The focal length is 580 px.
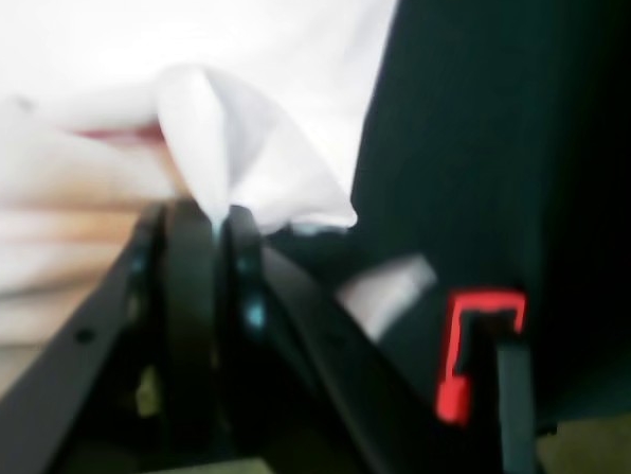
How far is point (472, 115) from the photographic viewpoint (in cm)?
22.2

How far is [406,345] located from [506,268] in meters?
0.047

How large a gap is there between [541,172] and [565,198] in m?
0.015

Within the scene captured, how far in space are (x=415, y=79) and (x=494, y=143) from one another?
3.8 centimetres

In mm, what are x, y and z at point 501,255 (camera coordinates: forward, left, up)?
(236, -68, -8)

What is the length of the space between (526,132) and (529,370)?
85 millimetres

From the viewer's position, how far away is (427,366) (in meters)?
0.238

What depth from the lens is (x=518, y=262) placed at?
23.8 cm

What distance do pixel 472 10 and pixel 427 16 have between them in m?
0.016

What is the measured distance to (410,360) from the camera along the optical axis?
23.6cm

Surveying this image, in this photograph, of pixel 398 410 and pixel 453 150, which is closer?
pixel 398 410

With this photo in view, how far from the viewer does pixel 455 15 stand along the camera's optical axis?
214 mm

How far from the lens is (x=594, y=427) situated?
3.969ft

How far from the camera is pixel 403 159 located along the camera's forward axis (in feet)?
0.719

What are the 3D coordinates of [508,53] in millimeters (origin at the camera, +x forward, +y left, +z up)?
(221, -64, 62)

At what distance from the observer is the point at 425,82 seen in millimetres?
215

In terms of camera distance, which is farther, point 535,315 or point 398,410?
point 535,315

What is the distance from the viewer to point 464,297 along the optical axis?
0.764 feet

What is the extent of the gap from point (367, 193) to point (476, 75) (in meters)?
0.054

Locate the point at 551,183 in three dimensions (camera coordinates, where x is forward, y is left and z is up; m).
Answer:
(0.235, -0.084, 0.018)
